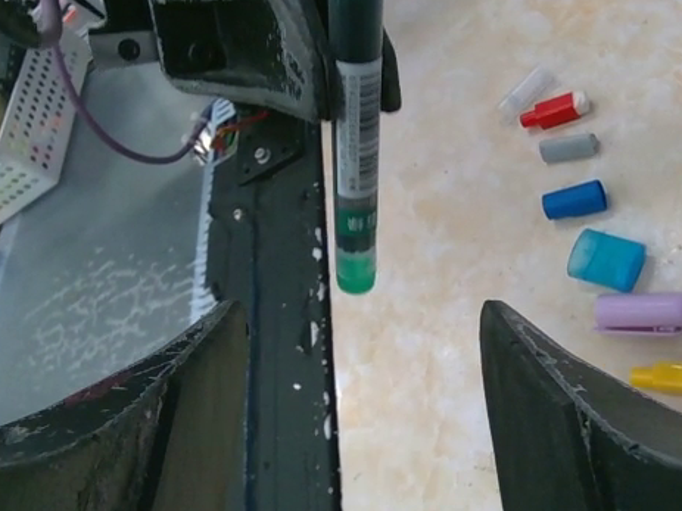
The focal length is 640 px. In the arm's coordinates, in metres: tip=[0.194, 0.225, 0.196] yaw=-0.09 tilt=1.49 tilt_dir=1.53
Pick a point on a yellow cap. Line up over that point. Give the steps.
Yellow cap: at (673, 377)
Going straight down, the gripper lands at: (603, 477)
Gap right in the image ≈ 0.041 m
Gap up in the image ≈ 0.032 m
Image right, in the arm's axes = (cos(yaw), sin(yaw)) = (cos(-0.09), sin(-0.09)) = (0.996, -0.090)
Image up, in the arm's axes = (-sin(yaw), cos(yaw)) = (0.090, 0.996)
Move = gap right × image right + gap up × image up = 0.041 × (0.996, -0.090) + 0.032 × (0.090, 0.996) = (0.044, 0.028) m
Goal = tip + move = (0.194, 0.225) + (0.044, 0.028) = (0.238, 0.253) m
Distance to move = √(0.044² + 0.028²) = 0.052 m
Lined up before moving (within 0.02 m)? 0.052 ≥ 0.02, so no
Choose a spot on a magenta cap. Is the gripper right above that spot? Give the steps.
Magenta cap: at (631, 314)
Going straight down, the gripper lands at: (603, 477)
Gap right in the image ≈ 0.032 m
Gap up in the image ≈ 0.061 m
Image right, in the arm's axes = (cos(yaw), sin(yaw)) = (cos(-0.09), sin(-0.09)) = (0.996, -0.090)
Image up, in the arm's axes = (-sin(yaw), cos(yaw)) = (0.090, 0.996)
Move = gap right × image right + gap up × image up = 0.032 × (0.996, -0.090) + 0.061 × (0.090, 0.996) = (0.037, 0.058) m
Goal = tip + move = (0.194, 0.225) + (0.037, 0.058) = (0.231, 0.283) m
Distance to move = √(0.037² + 0.058²) = 0.069 m
Lined up (within 0.02 m)? 0.069 ≥ 0.02, so no
